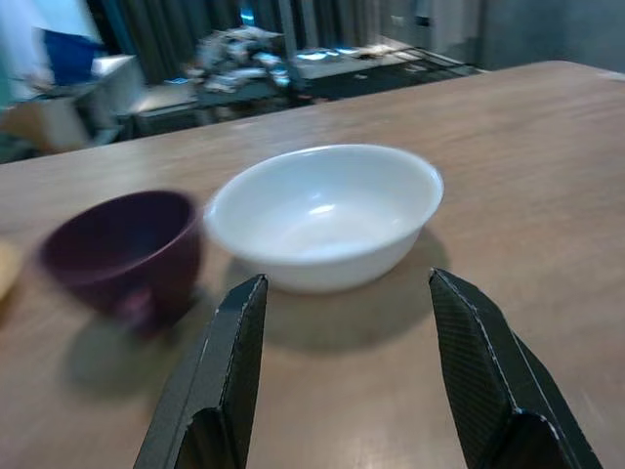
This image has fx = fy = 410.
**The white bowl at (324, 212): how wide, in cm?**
Something like 13.6 centimetres.

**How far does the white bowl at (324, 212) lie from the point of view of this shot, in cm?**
Approximately 32.1 centimetres.

